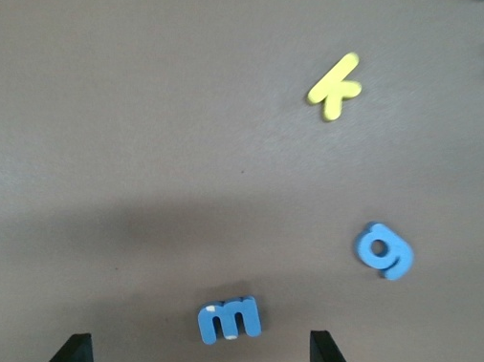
**Question:** Euclidean distance, fingertips → the small blue foam letter @ x=394, y=260? Give it in cm.
**Answer:** roughly 12.4 centimetres

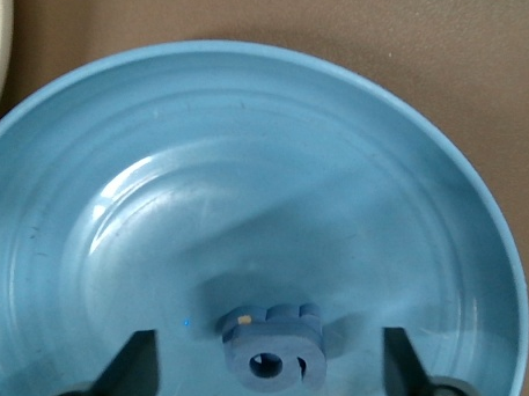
**Question:** Euclidean distance, fingertips → the blue plate @ x=182, y=183? Give it in cm.
**Answer:** roughly 6.6 centimetres

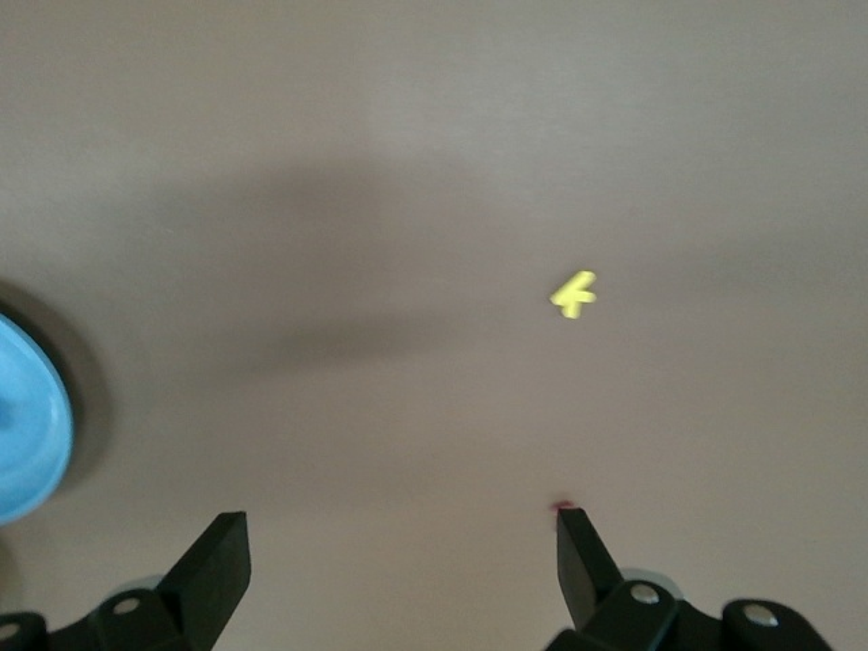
**Question:** Euclidean distance, fingertips → the blue plate @ x=34, y=400? Give it in cm.
**Answer:** roughly 38.4 centimetres

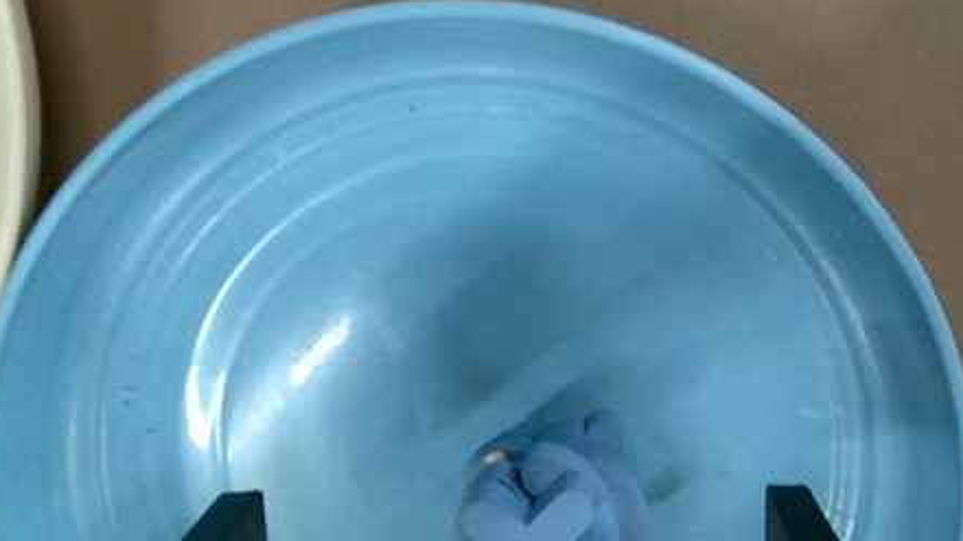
**Question:** Euclidean distance, fingertips → the blue plate @ x=408, y=228? Give it in cm.
**Answer:** roughly 6.1 centimetres

